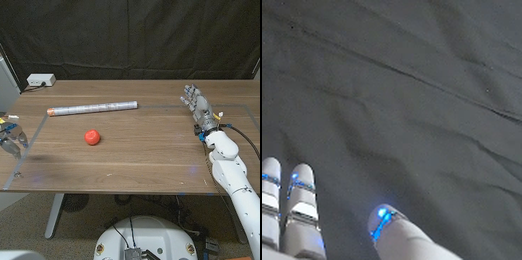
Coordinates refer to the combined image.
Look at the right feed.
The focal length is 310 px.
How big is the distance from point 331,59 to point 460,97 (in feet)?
0.990

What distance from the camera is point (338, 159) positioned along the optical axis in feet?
1.875

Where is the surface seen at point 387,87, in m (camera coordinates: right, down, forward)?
(-0.014, -0.077, 0.656)

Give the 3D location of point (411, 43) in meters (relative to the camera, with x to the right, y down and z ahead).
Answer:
(0.033, -0.167, 0.708)

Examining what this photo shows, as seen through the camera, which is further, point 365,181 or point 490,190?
point 490,190

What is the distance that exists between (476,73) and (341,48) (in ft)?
1.066

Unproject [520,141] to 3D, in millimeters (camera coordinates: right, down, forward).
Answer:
(281, 30, 812)

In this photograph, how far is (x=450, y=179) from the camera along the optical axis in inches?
27.29

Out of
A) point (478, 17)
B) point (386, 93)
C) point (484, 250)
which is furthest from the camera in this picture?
point (478, 17)

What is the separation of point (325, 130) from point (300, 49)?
14.6 cm

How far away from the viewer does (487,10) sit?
83.6 cm

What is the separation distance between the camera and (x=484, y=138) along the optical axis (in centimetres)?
75.9

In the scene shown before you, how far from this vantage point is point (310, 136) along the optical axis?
0.552m

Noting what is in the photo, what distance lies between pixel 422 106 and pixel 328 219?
29.9cm

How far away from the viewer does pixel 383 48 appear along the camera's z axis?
2.198 ft

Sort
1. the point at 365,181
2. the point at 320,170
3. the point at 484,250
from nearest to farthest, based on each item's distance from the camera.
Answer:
the point at 320,170, the point at 365,181, the point at 484,250

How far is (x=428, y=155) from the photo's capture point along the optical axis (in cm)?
67.5

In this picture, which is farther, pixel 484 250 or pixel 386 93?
pixel 484 250

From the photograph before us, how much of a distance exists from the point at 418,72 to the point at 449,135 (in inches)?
5.51

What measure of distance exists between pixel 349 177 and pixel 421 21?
1.177 feet

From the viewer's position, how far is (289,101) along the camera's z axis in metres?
0.544

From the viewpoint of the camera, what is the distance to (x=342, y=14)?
0.636m
